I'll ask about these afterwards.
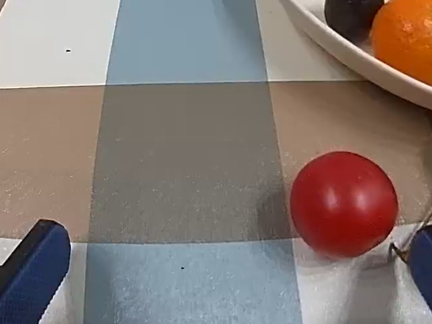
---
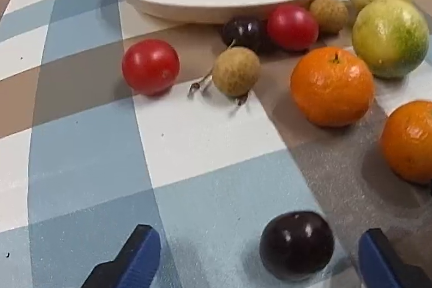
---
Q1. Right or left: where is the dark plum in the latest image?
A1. Right

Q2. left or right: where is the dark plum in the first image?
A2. Right

